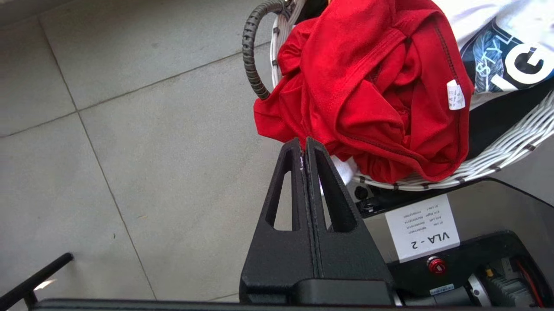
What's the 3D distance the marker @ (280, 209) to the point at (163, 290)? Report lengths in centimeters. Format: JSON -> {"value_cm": null}
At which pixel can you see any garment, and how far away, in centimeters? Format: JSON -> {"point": [367, 86], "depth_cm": 25.9}
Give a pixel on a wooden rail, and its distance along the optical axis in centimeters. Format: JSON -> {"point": null, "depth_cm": null}
